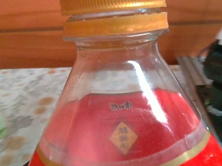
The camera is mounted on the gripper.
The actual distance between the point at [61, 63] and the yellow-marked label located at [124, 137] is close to 72.2 cm.
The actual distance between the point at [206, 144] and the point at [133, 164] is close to 2.7 cm.
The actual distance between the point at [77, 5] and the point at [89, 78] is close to 2.5 cm.
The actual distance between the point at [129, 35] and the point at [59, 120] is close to 3.9 cm.
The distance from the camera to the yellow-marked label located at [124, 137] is 6.3 cm.
